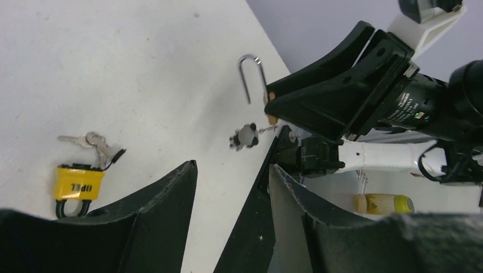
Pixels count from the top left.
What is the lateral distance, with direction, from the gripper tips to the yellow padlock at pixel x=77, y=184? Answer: It comes to 0.180 m left.
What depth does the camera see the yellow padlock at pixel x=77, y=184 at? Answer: Roughly 0.277 m from the viewpoint.
